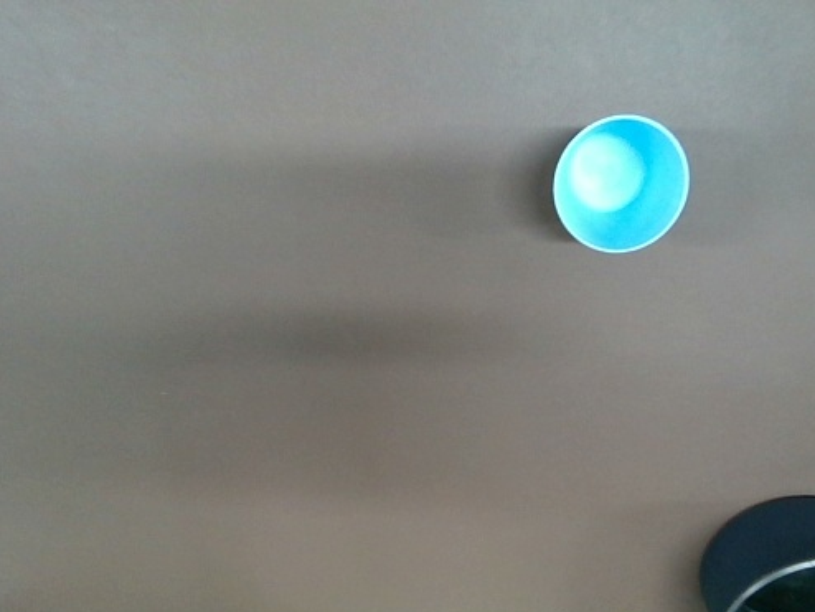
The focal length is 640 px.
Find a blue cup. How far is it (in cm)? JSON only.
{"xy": [621, 177], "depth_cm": 43.8}
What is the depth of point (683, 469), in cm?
53.3
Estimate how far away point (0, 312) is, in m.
0.537
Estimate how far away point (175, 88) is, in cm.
44.8
